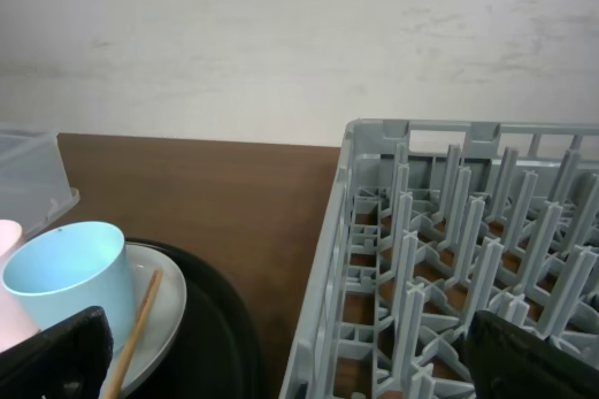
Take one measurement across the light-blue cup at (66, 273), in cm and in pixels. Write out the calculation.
Physical span ≈ 8.4 cm
Edge pixels: (12, 257), (133, 293)
Apparent span = sqrt((133 - 12)^2 + (293 - 257)^2) = 126 px
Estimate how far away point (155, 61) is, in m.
0.639
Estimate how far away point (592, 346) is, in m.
0.236
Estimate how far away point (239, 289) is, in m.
0.351
